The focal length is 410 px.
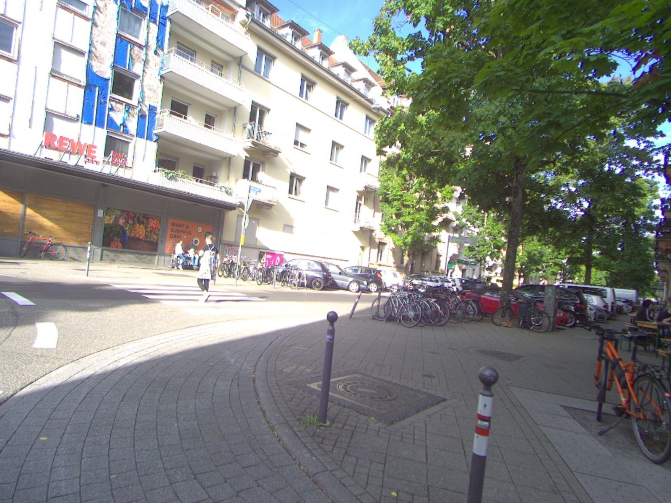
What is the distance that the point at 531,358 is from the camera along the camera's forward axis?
8079 millimetres

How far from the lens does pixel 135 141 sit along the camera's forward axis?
1917 cm

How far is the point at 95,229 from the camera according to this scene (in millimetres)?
17856

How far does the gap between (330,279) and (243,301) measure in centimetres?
973

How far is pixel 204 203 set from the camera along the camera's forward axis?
795 inches

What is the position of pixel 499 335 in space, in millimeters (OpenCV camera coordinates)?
(4331, 2156, 11161)

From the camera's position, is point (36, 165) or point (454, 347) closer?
point (454, 347)

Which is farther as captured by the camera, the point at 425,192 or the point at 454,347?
the point at 425,192

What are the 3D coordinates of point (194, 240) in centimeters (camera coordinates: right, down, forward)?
(-758, -58, 2182)

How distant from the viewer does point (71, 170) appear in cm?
1544

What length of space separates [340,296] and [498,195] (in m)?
7.76

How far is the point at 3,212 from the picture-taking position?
1518 centimetres

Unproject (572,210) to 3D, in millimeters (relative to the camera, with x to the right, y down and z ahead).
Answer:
(16623, -2764, 30127)

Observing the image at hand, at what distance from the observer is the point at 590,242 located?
3359 cm

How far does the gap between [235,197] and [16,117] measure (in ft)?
35.8

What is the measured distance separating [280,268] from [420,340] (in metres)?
13.6

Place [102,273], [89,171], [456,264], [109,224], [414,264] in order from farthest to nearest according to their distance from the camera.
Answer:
[456,264] → [414,264] → [109,224] → [89,171] → [102,273]

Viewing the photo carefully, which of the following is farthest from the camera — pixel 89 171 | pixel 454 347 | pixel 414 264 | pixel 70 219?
pixel 414 264

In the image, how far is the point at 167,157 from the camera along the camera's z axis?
21907 millimetres

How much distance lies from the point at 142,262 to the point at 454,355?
1681cm

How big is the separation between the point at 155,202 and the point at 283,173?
9216mm

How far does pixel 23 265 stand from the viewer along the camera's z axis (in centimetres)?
1324

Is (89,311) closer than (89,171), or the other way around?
(89,311)
